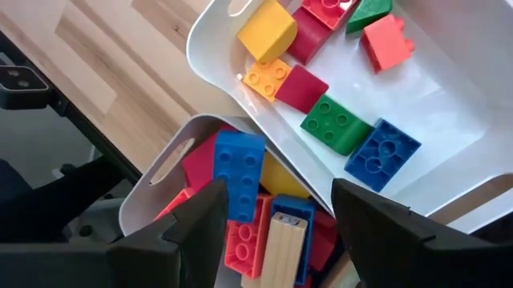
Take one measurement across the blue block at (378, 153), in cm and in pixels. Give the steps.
Actual size ≈ 3.3 cm
Endpoints: (364, 141), (398, 169)
Size in the image = √((398 - 364)² + (169 - 141)²) = 44 px
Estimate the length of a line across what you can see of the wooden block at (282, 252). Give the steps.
Actual size ≈ 2.5 cm
Endpoints: (266, 248), (299, 256)
Size in the image = √((299 - 266)² + (256 - 248)²) = 34 px
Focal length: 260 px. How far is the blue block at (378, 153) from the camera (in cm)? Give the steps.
Distance from the camera = focal length × actual size / size in the image = 260 × 3.3 / 44 = 19.5 cm
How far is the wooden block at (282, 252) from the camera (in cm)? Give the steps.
Distance from the camera = focal length × actual size / size in the image = 260 × 2.5 / 34 = 19.1 cm
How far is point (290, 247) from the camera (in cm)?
19.0
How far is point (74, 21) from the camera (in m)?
0.29
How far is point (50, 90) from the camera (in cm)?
30.8
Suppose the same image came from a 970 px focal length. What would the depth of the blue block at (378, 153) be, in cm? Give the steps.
Distance from the camera = focal length × actual size / size in the image = 970 × 3.3 / 44 = 72.8 cm
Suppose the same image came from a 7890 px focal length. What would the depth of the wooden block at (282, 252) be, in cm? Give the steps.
Distance from the camera = focal length × actual size / size in the image = 7890 × 2.5 / 34 = 580.1 cm
